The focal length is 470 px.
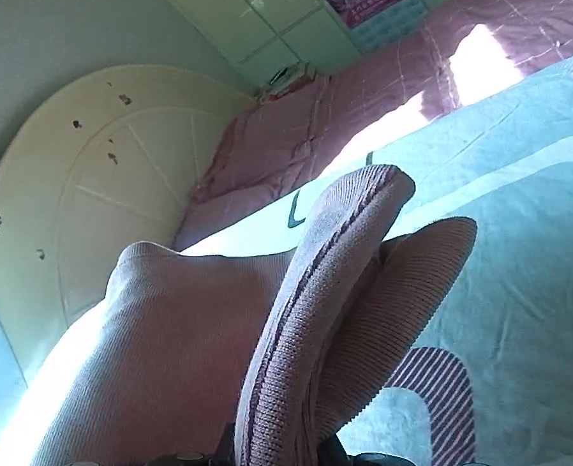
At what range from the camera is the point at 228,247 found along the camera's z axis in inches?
23.21

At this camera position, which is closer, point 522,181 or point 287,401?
point 287,401

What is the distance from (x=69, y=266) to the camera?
1157 millimetres

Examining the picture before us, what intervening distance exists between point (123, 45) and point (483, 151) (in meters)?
1.83

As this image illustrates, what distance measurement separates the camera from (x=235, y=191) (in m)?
1.51

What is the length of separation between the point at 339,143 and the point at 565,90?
1.01 meters

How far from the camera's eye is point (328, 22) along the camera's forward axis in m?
2.28

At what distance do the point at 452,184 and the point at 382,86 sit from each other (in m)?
1.22

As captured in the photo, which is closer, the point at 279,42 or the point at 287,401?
the point at 287,401

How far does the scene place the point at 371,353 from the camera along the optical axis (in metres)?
0.12

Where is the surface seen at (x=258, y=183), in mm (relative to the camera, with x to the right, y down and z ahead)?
(-85, -155, 1481)

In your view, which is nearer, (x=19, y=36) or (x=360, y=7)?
(x=19, y=36)

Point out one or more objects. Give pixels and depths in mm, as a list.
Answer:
- cream headboard [114,161]: 1450 mm

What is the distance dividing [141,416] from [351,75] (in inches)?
71.03

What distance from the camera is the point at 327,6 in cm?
222.5

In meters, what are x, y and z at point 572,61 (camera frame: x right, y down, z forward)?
(0.275, -0.181, 0.387)

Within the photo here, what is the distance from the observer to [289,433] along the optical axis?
0.09 m

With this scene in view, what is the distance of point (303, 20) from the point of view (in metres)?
2.29
